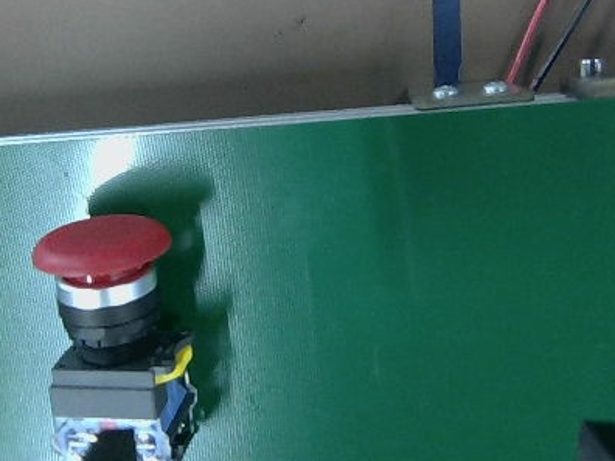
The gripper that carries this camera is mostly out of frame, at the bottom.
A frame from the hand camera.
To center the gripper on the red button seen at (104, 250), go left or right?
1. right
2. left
2. left
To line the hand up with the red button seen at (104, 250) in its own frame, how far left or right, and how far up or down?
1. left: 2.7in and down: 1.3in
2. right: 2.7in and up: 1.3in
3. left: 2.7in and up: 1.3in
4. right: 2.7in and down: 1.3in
3. left: 2.7in and up: 1.3in
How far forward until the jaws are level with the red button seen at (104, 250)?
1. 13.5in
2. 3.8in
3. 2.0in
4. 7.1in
3. 2.0in
